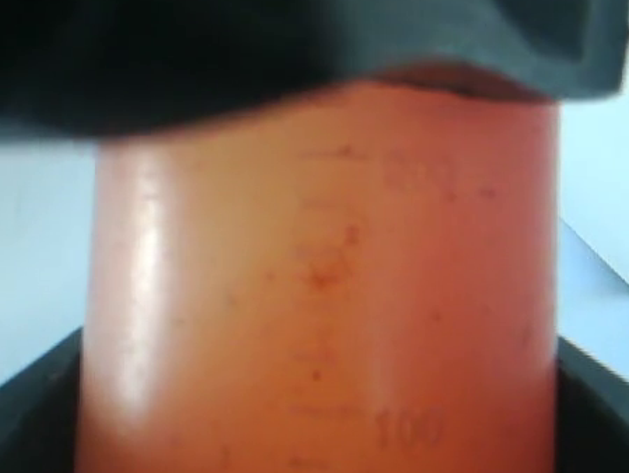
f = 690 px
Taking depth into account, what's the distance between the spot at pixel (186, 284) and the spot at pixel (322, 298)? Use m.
0.016 m

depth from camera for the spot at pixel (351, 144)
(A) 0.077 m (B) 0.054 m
A

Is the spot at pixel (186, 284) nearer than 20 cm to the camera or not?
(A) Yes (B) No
A

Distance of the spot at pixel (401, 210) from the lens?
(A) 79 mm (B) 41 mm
A

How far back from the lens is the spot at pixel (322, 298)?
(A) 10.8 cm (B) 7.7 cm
B

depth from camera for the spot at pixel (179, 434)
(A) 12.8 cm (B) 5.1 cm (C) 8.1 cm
C

